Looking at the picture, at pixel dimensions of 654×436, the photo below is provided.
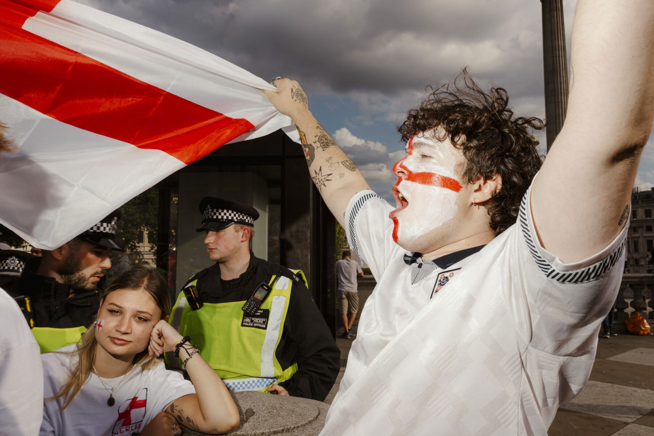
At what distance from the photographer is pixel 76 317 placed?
2848 mm

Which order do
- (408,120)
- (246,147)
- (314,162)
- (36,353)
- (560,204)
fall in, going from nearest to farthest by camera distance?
(560,204) → (36,353) → (408,120) → (314,162) → (246,147)

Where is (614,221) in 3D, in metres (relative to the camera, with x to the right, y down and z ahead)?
(0.50, 0.01, 0.77)

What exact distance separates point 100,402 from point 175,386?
34 cm

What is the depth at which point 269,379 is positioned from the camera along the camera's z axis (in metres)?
2.99

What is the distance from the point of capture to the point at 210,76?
2.52 metres

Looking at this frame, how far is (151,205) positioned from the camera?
646 cm

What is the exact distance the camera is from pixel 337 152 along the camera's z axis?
2.06 metres

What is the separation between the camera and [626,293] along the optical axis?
60.5 feet

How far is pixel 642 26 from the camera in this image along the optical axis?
672mm

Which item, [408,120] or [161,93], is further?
[161,93]

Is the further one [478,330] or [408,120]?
[408,120]

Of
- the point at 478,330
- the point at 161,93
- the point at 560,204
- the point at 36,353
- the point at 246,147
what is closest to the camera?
the point at 560,204

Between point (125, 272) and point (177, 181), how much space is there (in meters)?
4.14

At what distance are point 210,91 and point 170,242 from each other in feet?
14.1

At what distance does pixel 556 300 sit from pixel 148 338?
2073 mm

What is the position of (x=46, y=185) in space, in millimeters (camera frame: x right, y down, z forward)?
(-1374, -157, 2170)

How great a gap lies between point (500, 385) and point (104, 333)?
1979 mm

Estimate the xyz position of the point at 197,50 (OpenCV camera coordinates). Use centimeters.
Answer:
(-72, -93, 247)

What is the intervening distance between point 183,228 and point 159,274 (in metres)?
3.89

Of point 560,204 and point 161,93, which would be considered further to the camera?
point 161,93

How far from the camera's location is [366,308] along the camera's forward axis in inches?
55.3

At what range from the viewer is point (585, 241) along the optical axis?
0.79 meters
